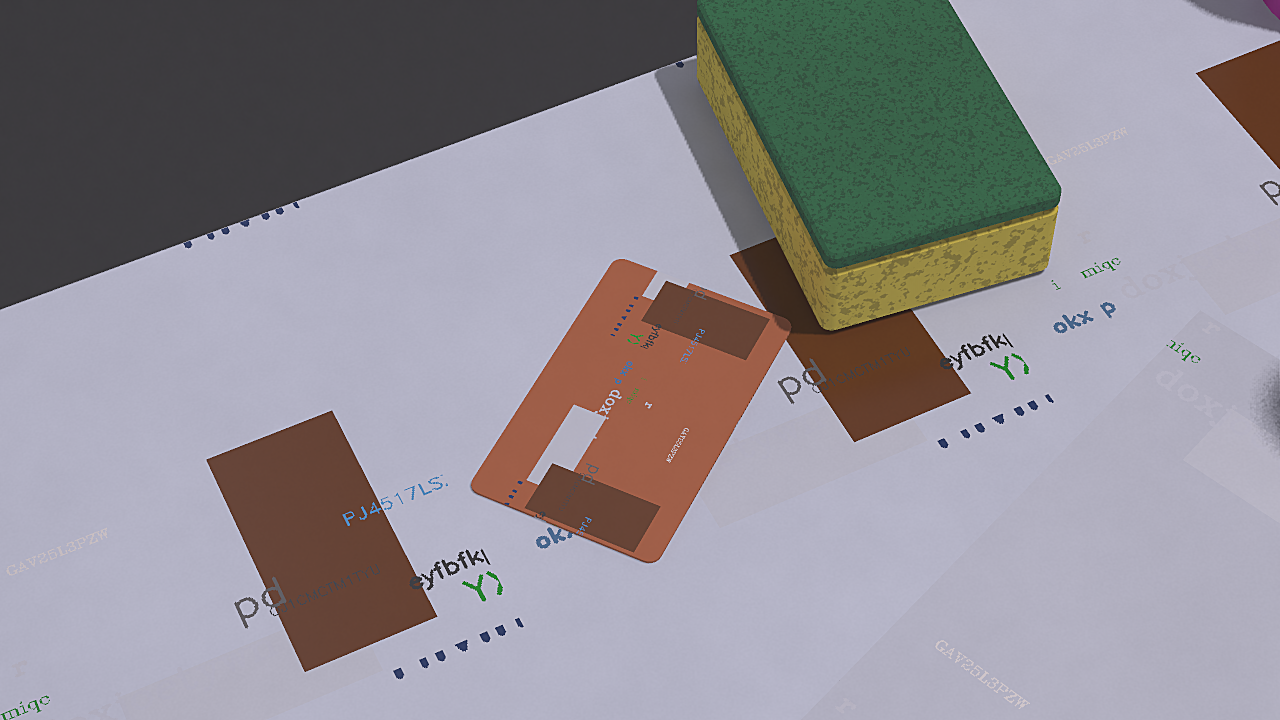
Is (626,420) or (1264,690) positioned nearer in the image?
(1264,690)

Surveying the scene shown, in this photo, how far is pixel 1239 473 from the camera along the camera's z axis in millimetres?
626

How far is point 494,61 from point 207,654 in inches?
41.15

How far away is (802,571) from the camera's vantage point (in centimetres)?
61.1

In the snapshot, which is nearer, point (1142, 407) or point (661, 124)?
point (1142, 407)

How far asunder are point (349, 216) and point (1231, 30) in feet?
0.872

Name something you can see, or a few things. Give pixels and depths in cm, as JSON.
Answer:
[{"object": "card", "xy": [632, 410], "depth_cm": 64.1}]

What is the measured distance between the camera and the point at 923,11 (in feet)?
2.241

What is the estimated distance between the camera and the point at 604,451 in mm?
633

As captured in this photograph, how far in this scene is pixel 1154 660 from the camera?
593 mm

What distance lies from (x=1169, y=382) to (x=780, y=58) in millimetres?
138

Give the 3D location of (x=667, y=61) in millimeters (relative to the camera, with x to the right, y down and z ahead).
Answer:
(18, -197, 1606)

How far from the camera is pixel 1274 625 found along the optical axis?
599 millimetres

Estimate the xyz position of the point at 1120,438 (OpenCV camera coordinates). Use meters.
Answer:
(0.125, 0.020, 0.633)

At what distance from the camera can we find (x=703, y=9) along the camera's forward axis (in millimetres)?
685

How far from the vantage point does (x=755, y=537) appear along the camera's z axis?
2.025ft

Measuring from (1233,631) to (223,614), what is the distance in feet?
0.817

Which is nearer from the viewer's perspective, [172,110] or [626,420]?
[626,420]
